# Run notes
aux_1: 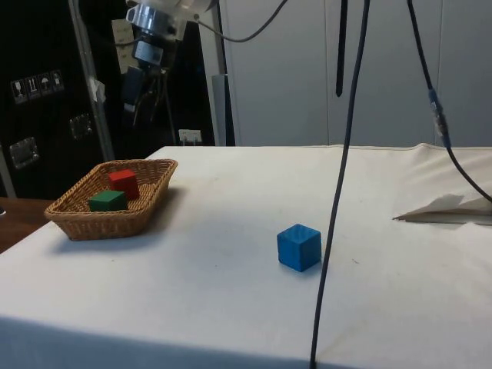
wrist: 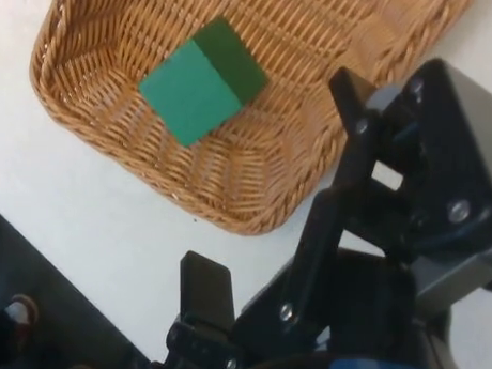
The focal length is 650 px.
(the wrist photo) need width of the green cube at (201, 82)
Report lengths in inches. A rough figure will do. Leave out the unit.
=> 3
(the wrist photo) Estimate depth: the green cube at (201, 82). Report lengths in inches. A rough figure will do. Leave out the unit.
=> 15
